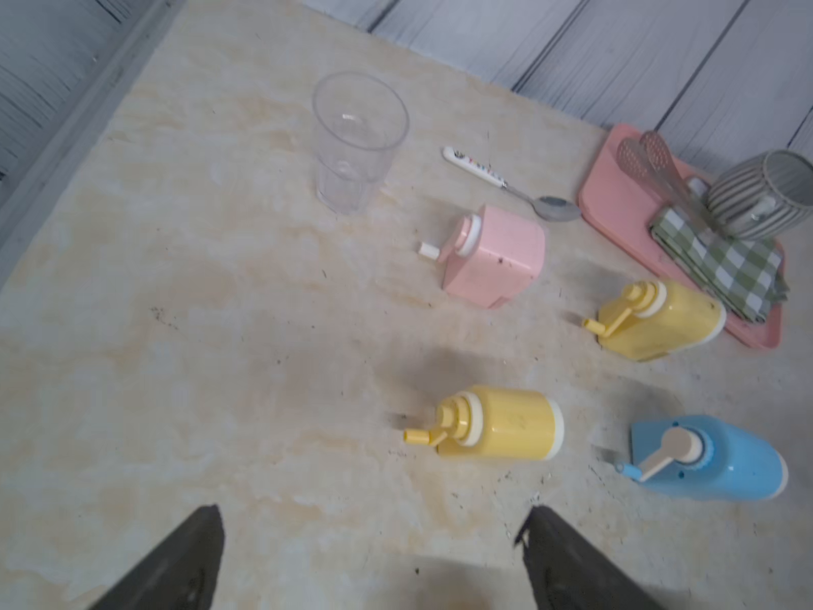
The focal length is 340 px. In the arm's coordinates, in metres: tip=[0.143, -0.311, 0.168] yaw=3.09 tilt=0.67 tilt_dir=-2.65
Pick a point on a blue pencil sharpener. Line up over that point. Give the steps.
Blue pencil sharpener: pixel (698, 458)
Going straight down, the gripper lands at: (205, 350)
Error right in the picture: about 0.304 m
Error up in the picture: about -0.077 m
Picture right, in the arm's axes = (cos(yaw), sin(yaw)) = (cos(3.09), sin(3.09)) = (-0.999, 0.052)
Picture up, in the arm's axes = (-sin(yaw), cos(yaw)) = (-0.052, -0.999)
Move = error right * picture right + error up * picture up = 0.304 * (-0.999, 0.052) + (-0.077) * (-0.052, -0.999) = (-0.300, 0.093) m
Goal = tip + move = (0.143, -0.311) + (-0.300, 0.093) = (-0.157, -0.218) m
Length of the move = sqrt((-0.300)^2 + 0.093^2) = 0.314 m
Lined up before moving (within 0.02 m)? 0.314 >= 0.02, so no
